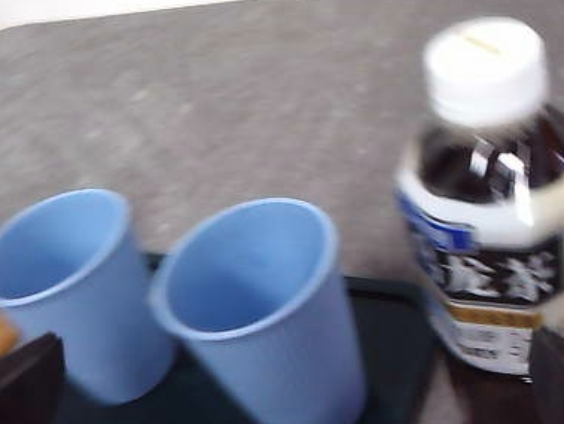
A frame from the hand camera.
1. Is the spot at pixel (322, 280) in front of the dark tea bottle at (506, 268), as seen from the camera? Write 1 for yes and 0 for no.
0
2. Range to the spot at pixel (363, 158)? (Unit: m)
The distance from the camera to the spot at pixel (363, 158) is 0.503 meters.
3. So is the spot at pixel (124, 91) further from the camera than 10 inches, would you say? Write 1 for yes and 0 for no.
1
